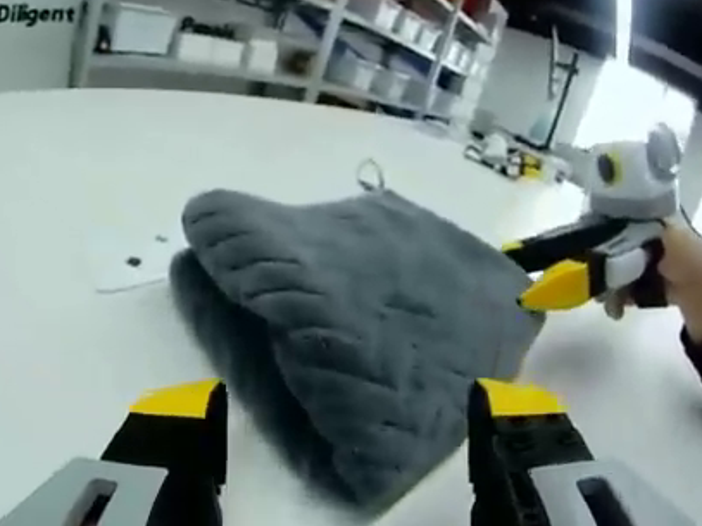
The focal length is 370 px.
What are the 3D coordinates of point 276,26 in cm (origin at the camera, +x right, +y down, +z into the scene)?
(-57.3, -181.0, 234.9)

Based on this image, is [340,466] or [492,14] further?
[492,14]

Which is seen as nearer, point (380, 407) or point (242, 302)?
point (380, 407)

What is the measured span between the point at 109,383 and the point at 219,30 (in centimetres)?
267.8

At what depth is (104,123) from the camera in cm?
39.6

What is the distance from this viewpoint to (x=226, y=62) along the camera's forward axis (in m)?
1.954

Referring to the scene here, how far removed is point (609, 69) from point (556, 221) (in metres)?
5.554

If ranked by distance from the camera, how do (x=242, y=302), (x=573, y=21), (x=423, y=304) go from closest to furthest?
1. (x=242, y=302)
2. (x=423, y=304)
3. (x=573, y=21)

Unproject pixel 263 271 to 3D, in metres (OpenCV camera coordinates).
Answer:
(-0.035, 0.004, 0.144)

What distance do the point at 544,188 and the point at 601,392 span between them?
971mm

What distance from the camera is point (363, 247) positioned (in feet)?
0.627

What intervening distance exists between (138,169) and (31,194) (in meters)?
0.120

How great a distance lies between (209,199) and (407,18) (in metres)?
3.116

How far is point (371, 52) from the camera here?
3293 millimetres

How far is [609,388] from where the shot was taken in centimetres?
23.3

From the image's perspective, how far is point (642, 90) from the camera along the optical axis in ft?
12.114

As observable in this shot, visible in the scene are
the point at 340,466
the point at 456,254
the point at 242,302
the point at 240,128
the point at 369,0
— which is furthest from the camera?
the point at 369,0

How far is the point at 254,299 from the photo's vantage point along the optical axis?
141 millimetres

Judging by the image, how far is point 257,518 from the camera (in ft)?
0.355

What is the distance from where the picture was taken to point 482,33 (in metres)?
3.322

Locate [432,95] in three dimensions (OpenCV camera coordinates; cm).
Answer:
(88.9, -178.5, 357.6)

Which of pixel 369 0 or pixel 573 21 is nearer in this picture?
pixel 369 0

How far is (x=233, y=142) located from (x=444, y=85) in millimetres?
4632
